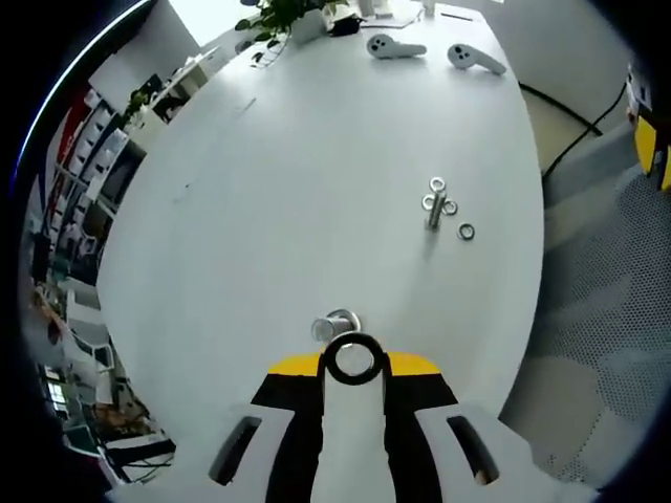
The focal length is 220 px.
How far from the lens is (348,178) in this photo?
266 mm

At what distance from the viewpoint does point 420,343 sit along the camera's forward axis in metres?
0.197

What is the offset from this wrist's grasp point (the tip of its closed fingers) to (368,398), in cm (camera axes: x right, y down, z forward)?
(2.2, 9.4, 6.7)

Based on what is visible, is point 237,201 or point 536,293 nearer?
point 536,293

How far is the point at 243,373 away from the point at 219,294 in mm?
110

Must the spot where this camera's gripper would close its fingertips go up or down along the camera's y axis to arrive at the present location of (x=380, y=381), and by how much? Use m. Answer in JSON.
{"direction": "down", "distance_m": 0.075}

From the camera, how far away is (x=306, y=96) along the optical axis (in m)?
0.353

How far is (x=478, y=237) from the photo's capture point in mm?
212

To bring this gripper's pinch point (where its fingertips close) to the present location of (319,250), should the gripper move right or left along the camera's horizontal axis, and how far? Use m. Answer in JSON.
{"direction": "left", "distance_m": 0.031}

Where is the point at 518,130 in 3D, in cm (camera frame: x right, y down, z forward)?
(27.1, -20.1, 23.6)

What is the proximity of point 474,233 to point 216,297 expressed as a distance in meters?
0.331

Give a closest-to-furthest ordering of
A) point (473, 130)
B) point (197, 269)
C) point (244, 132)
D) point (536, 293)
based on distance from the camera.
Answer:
point (536, 293) < point (473, 130) < point (197, 269) < point (244, 132)

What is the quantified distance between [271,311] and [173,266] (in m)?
0.237

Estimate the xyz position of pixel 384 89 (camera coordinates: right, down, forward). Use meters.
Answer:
(0.062, -0.299, 0.315)

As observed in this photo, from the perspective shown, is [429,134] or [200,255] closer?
[429,134]

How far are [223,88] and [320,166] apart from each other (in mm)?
657

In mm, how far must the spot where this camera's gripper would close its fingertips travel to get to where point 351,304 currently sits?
98

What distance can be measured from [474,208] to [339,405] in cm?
26.2

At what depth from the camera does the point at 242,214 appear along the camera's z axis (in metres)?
0.291

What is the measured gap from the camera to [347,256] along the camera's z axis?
238 mm

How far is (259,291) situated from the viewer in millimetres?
250

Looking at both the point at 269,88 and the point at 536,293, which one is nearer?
the point at 536,293

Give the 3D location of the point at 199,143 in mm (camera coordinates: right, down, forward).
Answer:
(-375, -282, 409)

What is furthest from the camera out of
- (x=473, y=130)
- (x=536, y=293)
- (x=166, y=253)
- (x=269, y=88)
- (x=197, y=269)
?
(x=269, y=88)

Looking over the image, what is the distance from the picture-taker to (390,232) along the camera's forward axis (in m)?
0.235

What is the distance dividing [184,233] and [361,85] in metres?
0.428

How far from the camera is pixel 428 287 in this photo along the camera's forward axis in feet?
0.691
